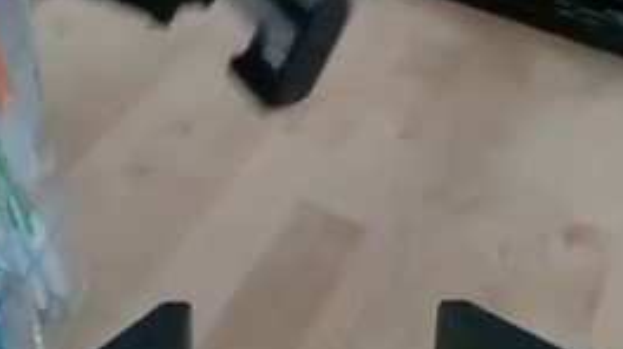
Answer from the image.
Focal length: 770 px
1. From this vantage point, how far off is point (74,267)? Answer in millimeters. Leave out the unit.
424
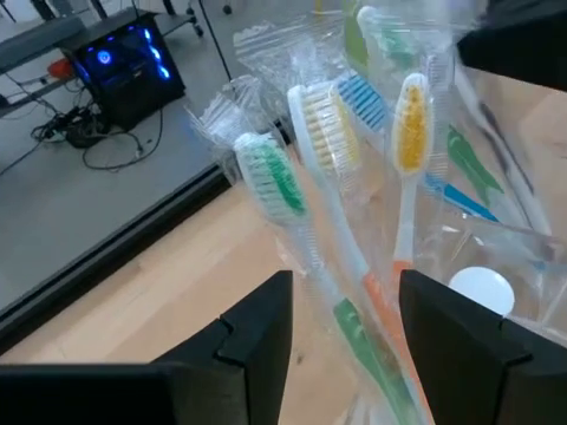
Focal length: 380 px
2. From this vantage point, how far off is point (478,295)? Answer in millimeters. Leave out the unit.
133
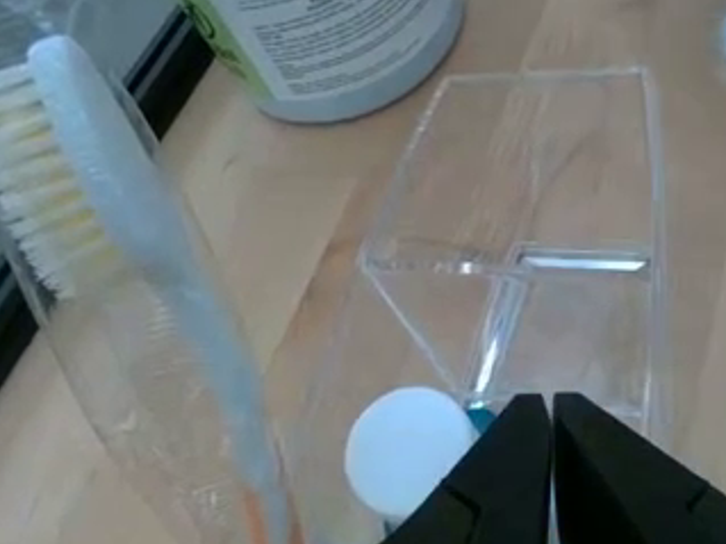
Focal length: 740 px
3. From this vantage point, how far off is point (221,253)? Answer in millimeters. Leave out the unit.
303
